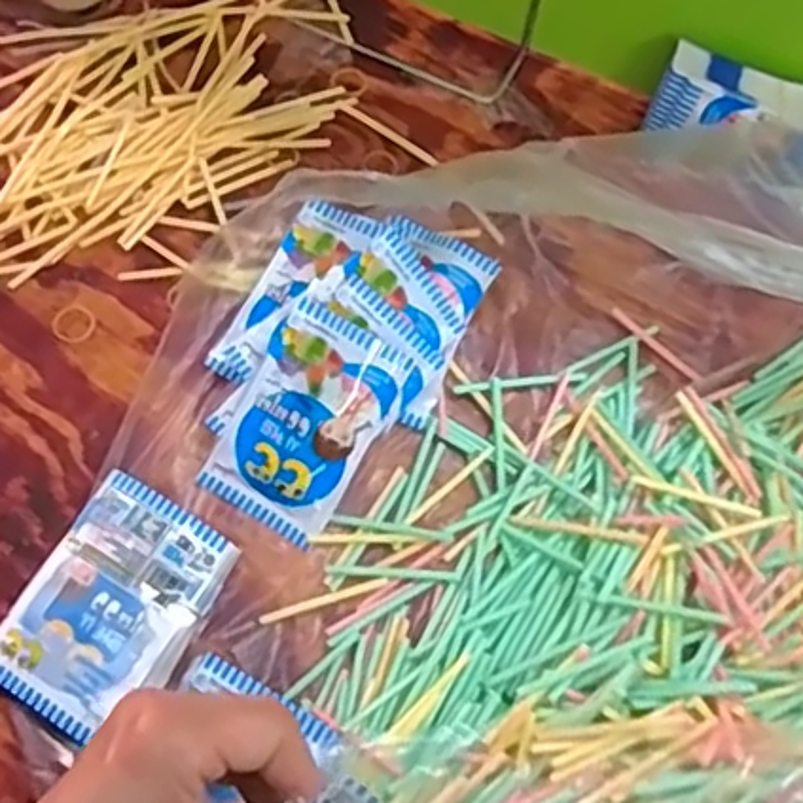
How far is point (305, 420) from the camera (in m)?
0.506
